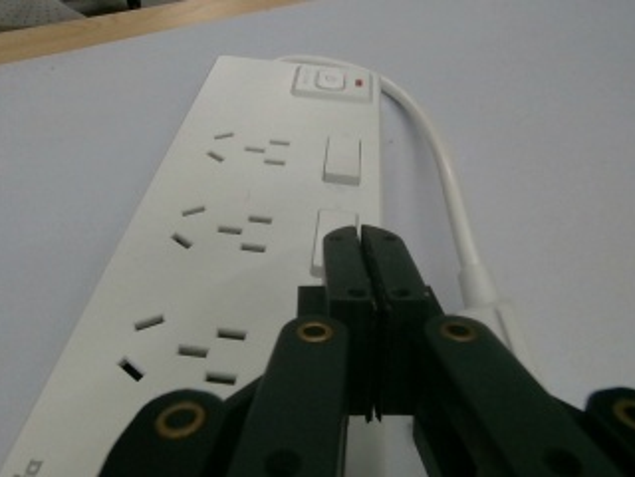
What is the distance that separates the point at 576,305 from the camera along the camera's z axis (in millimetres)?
164

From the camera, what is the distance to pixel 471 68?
0.287 meters

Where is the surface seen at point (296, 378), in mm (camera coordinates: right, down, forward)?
(-3, 20, 62)

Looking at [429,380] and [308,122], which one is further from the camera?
[308,122]

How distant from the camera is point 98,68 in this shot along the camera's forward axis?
257 millimetres

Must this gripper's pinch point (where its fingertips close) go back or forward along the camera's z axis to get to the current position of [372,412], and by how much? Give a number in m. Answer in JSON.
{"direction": "back", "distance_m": 0.028}

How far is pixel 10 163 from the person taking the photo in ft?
0.647

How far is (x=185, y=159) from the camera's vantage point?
16.7 centimetres

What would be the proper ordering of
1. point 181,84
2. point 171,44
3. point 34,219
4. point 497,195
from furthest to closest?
point 171,44 > point 181,84 > point 497,195 > point 34,219

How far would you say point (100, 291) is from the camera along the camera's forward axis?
12.6cm

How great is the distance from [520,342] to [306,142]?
11.9cm

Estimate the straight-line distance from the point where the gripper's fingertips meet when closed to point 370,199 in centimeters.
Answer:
5.3

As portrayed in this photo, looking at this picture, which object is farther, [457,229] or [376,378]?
[457,229]

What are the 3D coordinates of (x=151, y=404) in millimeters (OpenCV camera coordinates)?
(-24, 24, 61)

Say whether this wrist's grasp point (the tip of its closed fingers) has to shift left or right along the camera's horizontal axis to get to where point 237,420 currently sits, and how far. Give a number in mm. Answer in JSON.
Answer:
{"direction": "left", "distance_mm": 20}

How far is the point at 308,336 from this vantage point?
0.073m

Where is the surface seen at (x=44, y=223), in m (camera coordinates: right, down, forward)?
(-0.112, -0.006, 0.175)

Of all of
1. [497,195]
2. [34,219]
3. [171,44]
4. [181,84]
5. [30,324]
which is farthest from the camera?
[171,44]

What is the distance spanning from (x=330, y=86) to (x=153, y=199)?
102mm

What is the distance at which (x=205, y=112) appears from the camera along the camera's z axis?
7.43 inches

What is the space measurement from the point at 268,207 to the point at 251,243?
17 millimetres

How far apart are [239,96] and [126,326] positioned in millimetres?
122

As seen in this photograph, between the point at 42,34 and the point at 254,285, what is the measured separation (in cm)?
30.5

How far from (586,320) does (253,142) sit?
0.146 meters

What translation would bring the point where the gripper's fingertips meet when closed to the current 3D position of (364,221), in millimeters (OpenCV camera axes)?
(8, -14, 39)

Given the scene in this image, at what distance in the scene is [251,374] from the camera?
4.23 inches

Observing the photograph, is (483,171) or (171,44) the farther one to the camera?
(171,44)
